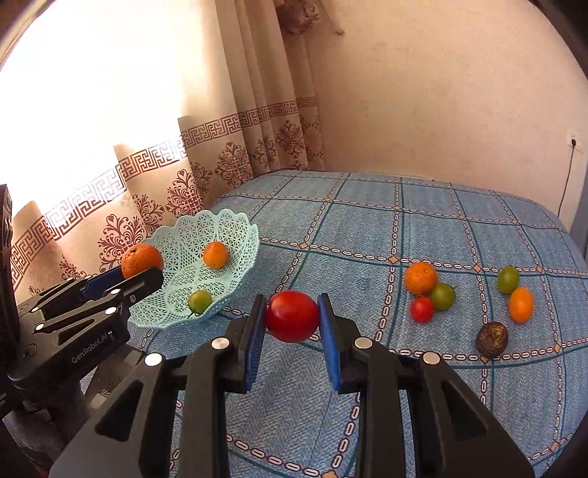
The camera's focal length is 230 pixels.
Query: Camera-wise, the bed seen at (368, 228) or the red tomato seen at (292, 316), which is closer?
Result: The red tomato.
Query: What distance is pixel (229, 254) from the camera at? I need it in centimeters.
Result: Around 32.4 cm.
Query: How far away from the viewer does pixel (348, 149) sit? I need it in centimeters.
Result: Around 105.0 cm.
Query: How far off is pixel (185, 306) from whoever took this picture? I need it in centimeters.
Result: Around 26.2 cm.
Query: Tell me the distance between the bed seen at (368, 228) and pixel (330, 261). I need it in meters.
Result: Around 0.091 m.
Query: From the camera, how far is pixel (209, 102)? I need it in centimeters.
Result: Around 46.7 cm.
